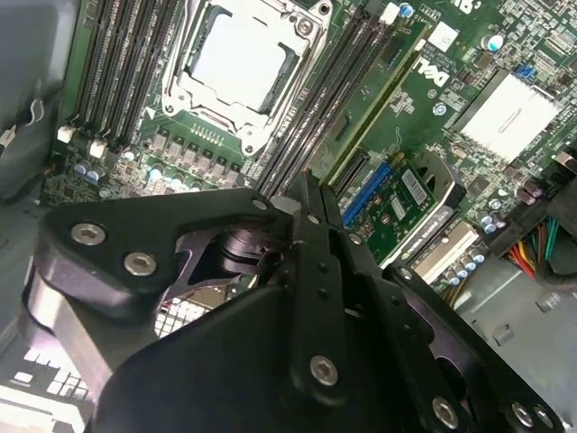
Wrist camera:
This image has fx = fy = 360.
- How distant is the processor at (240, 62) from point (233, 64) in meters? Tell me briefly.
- Approximately 0.004 meters.
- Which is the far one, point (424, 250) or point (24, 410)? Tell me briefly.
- Point (424, 250) is farther.
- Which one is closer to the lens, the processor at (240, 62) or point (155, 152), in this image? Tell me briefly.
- The processor at (240, 62) is the nearer one.
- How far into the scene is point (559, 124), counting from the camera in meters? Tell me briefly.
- 0.228 meters, roughly.
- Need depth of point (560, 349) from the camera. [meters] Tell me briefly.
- It's about 0.212 meters away.
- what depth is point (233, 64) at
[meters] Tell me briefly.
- Its depth is about 0.204 meters.
